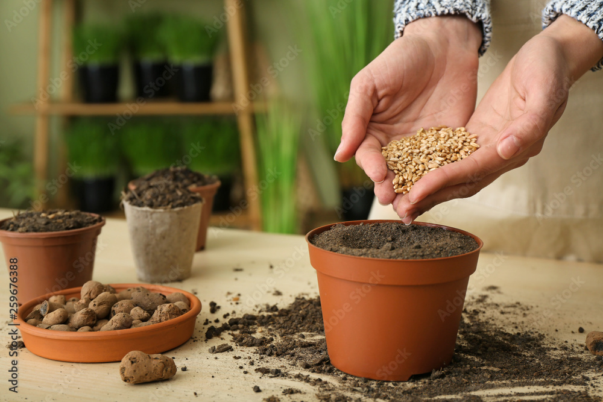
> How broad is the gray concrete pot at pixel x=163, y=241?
0.08 meters
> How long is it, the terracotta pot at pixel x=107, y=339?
0.15 meters
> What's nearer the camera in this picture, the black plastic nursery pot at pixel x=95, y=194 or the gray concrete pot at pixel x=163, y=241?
the gray concrete pot
